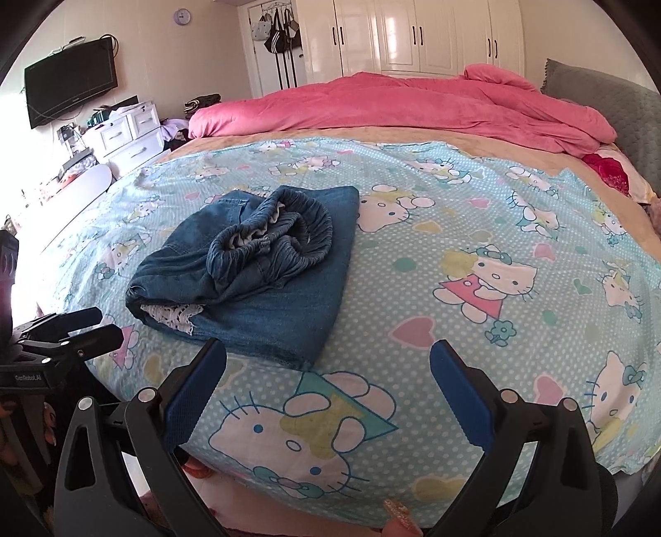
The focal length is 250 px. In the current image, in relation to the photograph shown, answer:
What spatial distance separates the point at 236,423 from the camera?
0.467 ft

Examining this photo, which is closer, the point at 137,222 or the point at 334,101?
the point at 137,222

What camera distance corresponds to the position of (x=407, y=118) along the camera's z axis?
642 mm

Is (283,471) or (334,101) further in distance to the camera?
(334,101)

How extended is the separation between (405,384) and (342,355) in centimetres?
4.7

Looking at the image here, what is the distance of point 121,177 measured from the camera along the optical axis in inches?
43.37

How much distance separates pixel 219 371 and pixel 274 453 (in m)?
0.081

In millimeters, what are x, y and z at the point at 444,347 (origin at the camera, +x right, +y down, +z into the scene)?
(49, 32, 96)

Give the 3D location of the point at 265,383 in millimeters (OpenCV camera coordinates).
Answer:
(-43, 76, 157)

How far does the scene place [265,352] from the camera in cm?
15.8

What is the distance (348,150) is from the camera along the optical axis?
0.474 meters

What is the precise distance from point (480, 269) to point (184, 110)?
2657 millimetres

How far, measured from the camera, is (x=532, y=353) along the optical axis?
0.131 meters

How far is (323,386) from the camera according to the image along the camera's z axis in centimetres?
15.2

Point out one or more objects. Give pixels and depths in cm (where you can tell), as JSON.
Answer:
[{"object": "pants", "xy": [256, 274], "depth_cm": 18.8}, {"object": "wall television", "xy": [70, 87]}]

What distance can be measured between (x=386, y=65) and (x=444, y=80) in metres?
1.636

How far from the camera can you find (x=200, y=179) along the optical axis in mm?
462

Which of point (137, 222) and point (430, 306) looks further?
point (137, 222)
